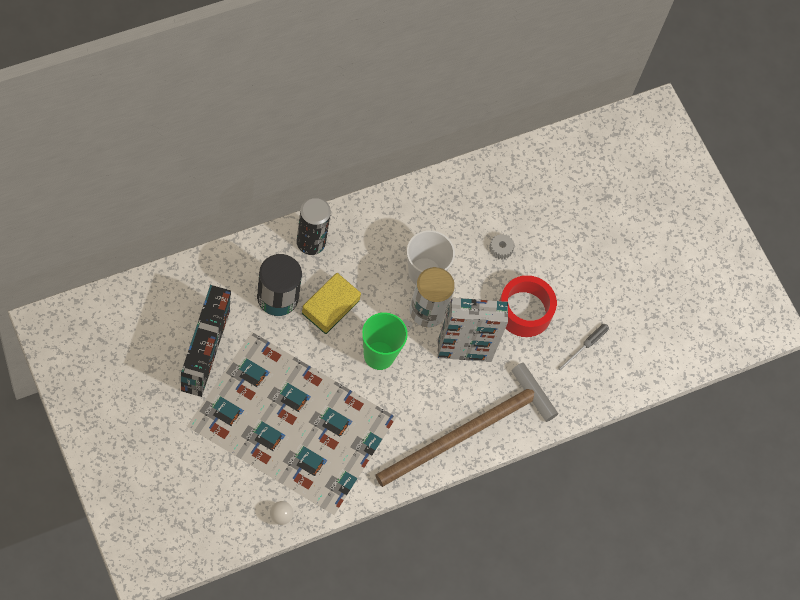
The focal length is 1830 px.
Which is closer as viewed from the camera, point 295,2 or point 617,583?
point 295,2

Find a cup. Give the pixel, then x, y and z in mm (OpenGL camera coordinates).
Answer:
(383, 339), at (-29, -70, -3235)

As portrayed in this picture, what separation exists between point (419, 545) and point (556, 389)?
0.681m

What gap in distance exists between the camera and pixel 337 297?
3.236 meters

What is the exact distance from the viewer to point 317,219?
125.33 inches

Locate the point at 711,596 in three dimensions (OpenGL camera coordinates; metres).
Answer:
(0.647, -0.616, -3.807)

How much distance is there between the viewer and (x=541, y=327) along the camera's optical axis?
325.7 cm

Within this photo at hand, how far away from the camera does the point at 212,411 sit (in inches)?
124.52

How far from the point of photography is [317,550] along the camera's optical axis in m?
3.756

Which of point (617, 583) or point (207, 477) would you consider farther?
point (617, 583)

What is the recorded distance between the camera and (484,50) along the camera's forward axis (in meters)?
3.278

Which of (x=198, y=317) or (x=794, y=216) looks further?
(x=794, y=216)

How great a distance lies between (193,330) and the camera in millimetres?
3220

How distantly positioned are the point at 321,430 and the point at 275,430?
0.079 metres

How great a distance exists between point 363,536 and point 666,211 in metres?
0.940

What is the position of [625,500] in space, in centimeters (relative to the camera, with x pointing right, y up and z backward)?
(47.6, -42.4, -387.2)

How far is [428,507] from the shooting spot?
12.529 feet

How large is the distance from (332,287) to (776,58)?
1.608m
